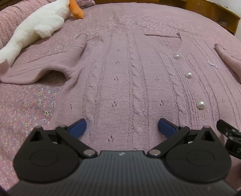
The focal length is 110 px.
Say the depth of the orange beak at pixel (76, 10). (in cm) 54.9 centimeters
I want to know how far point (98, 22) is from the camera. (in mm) 469 millimeters
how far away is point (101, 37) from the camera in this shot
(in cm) 30.9 centimeters
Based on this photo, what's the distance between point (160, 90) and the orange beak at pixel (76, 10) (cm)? 76.7 centimeters
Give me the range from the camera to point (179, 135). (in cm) 7.5 centimeters
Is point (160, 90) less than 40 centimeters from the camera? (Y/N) Y
